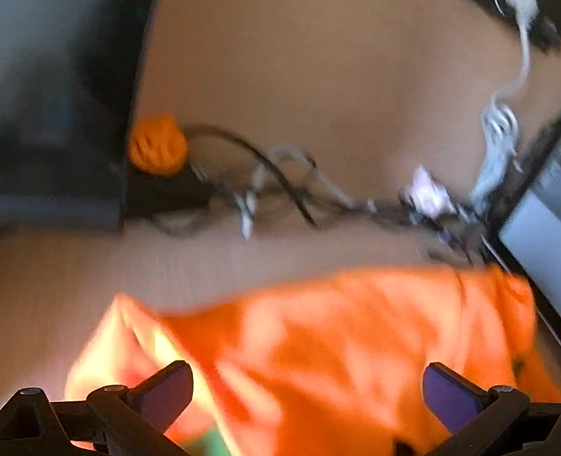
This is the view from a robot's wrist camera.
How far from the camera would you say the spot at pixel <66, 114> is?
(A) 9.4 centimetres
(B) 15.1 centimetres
B

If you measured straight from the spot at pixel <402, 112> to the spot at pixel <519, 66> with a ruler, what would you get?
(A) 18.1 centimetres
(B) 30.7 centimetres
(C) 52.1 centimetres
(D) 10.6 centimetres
A

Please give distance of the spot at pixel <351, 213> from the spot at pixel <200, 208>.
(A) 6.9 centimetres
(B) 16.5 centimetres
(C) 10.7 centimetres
B

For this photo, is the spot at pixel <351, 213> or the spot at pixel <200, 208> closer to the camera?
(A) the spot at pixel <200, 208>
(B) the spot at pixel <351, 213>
A

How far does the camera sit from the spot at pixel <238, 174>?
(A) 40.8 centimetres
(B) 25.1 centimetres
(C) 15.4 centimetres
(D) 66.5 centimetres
A

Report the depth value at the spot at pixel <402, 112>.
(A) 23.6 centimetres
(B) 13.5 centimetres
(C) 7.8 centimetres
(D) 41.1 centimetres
D

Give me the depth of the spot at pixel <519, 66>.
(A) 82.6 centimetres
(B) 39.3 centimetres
B

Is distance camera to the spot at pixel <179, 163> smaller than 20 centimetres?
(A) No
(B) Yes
A

